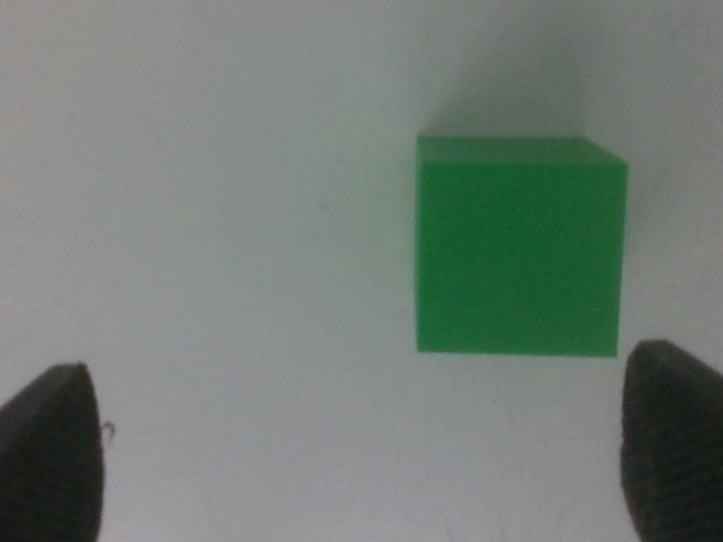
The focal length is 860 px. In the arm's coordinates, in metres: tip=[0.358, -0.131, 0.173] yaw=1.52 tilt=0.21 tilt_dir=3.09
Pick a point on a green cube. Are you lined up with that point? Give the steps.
Green cube: pixel (520, 198)
Where the gripper would land: (356, 231)
Error right in the picture: about 0.038 m
Error up in the picture: about 0.017 m
Picture right, in the arm's axes = (cos(yaw), sin(yaw)) = (cos(1.52), sin(1.52)) = (0.051, 0.999)
Picture up, in the arm's axes = (-sin(yaw), cos(yaw)) = (-0.999, 0.051)
Move = error right * picture right + error up * picture up = 0.038 * (0.051, 0.999) + 0.017 * (-0.999, 0.051) = (-0.015, 0.039) m
Goal = tip + move = (0.358, -0.131) + (-0.015, 0.039) = (0.343, -0.092) m
Length of the move = sqrt((-0.015)^2 + 0.039^2) = 0.042 m
Lined up (within 0.02 m)? 0.042 >= 0.02, so no
